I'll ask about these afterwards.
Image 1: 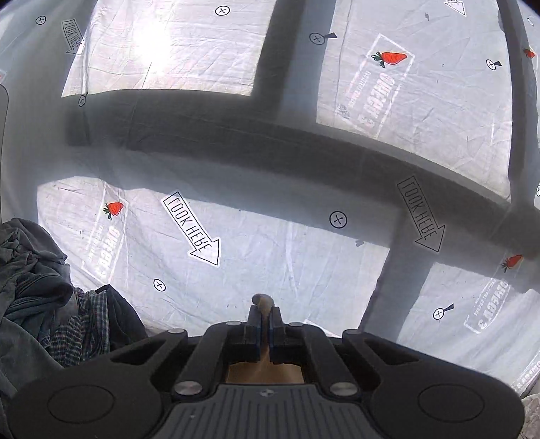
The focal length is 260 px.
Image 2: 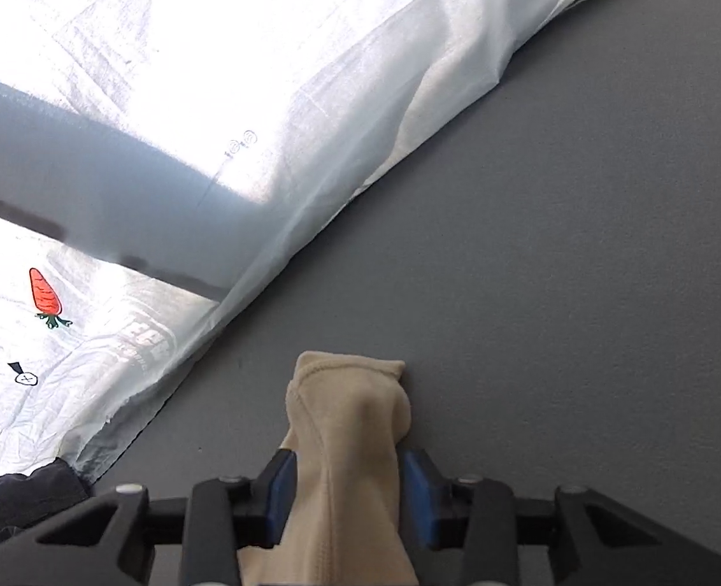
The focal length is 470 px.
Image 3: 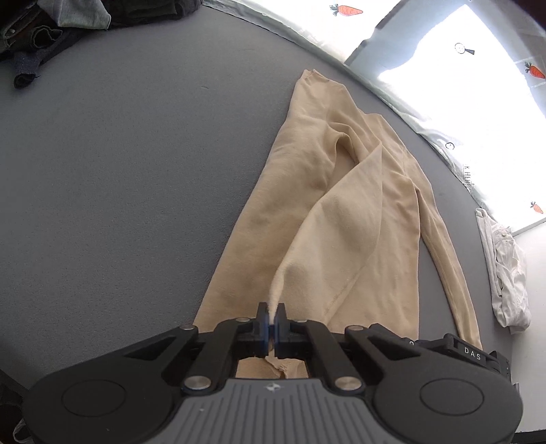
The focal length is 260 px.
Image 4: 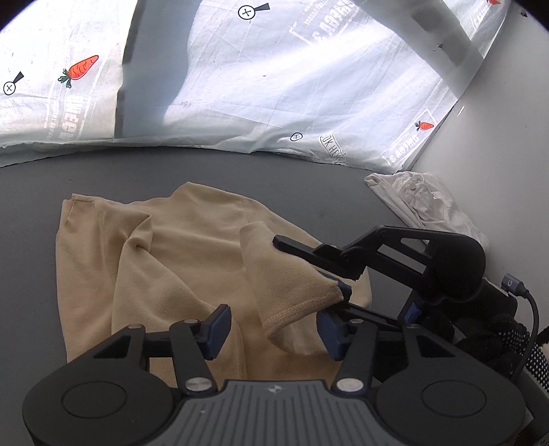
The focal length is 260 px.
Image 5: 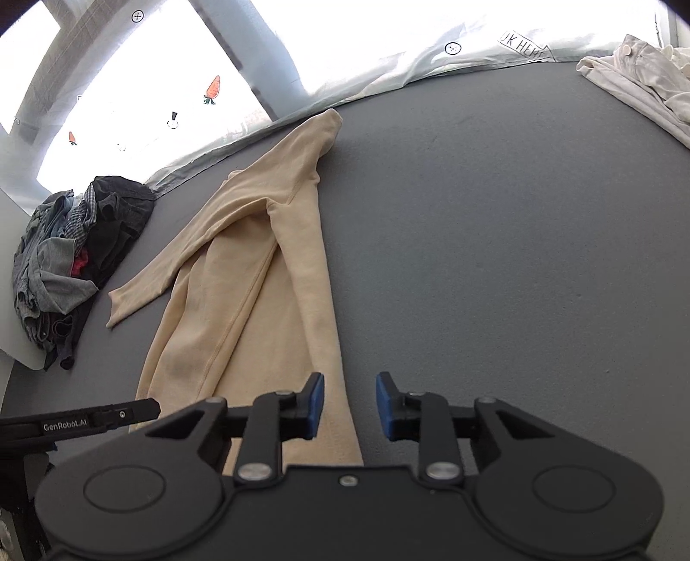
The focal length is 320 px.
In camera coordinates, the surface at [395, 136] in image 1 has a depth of 15.6 inches.
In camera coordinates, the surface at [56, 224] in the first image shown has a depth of 17.9 inches.
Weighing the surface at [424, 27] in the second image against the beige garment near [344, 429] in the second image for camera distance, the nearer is the beige garment near [344, 429] in the second image.
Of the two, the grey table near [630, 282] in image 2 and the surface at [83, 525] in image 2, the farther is the grey table near [630, 282] in image 2.
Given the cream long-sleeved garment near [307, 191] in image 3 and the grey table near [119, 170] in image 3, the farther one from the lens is the cream long-sleeved garment.
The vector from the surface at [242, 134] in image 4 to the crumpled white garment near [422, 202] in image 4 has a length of 16.5 inches.
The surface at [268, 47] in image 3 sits 15.6 inches from the camera.
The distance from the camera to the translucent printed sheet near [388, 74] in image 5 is 17.3 inches.
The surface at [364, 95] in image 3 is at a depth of 18.9 inches.
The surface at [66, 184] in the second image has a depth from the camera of 9.9 inches.
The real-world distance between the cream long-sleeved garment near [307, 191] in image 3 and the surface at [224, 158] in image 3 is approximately 3.8 inches.
